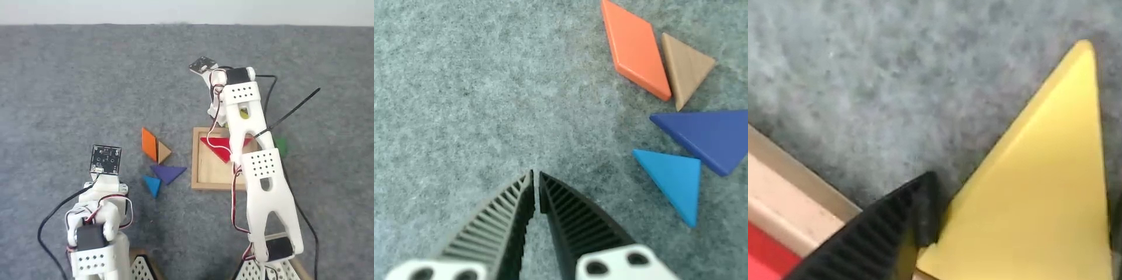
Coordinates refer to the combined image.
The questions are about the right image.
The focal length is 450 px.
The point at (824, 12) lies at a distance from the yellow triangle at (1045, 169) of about 6.2 cm.
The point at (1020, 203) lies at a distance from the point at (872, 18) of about 5.6 cm.
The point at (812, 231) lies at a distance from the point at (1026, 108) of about 6.0 cm.
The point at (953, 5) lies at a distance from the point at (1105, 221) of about 6.4 cm.
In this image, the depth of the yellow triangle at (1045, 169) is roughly 10.6 cm.
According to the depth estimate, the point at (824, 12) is 10.1 cm from the camera.
